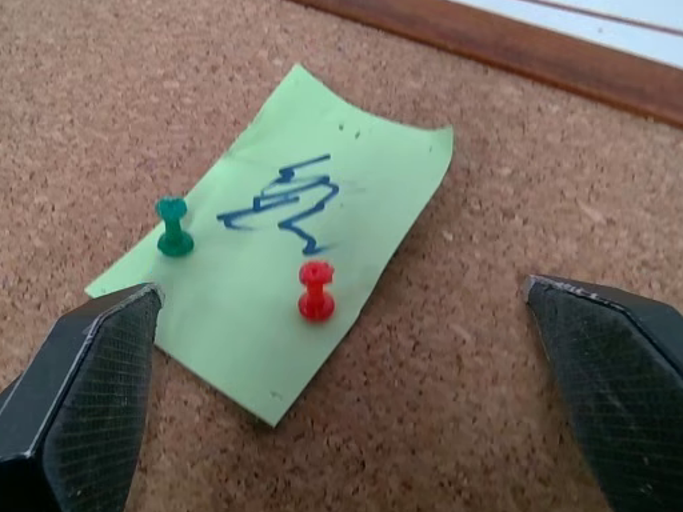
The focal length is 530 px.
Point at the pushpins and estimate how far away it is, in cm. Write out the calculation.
Location: (316, 287)
Edge pixels: (316, 260), (316, 323)
Span in pixels = 323 - 260 = 63 px
Real span ≈ 1.3 cm
Depth = focal length * real span / span in pixels = 530 * 1.3 / 63 = 10.9 cm
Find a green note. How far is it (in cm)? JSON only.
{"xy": [276, 239], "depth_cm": 11.9}
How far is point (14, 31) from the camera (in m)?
0.168
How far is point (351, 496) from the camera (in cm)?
9.3
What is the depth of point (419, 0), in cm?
15.7
